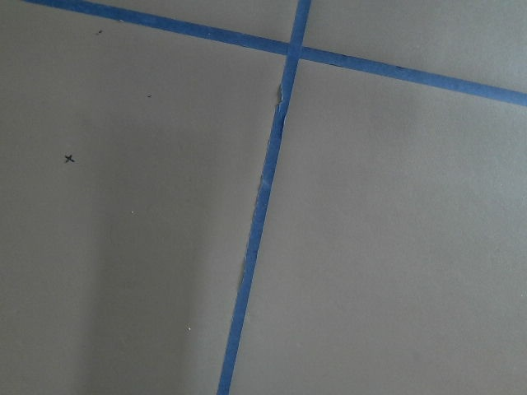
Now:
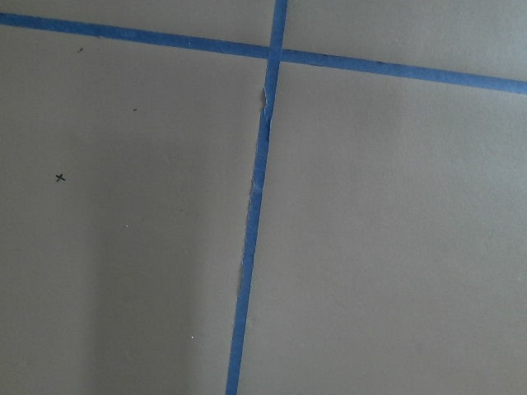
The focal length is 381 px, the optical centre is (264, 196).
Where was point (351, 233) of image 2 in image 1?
[356, 237]
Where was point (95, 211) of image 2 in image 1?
[102, 195]
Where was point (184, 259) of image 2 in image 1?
[188, 250]
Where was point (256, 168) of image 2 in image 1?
[266, 164]
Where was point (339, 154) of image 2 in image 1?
[351, 156]
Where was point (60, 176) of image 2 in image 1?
[69, 157]
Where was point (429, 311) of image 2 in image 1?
[429, 321]
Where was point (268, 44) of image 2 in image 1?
[288, 41]
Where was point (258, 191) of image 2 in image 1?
[267, 187]
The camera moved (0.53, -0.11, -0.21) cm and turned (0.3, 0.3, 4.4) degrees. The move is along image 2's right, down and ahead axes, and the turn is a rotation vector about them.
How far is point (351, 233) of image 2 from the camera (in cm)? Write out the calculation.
Match in image 1: (356, 237)
Lens distortion: small
With the camera's turn undone = (356, 237) rotated by (-0.3, -0.3, -4.4) degrees = (357, 232)
Shift in x = 357 − 351 = 6 px, too small to triangulate
Depth by eye ≈ 33.1 cm
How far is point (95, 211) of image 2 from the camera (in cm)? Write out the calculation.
Match in image 1: (102, 195)
Lens distortion: small
With the camera's turn undone = (102, 195) rotated by (-0.3, -0.3, -4.4) degrees = (100, 210)
Shift in x = 100 − 95 = 5 px, too small to triangulate
Depth by eye ≈ 32.4 cm
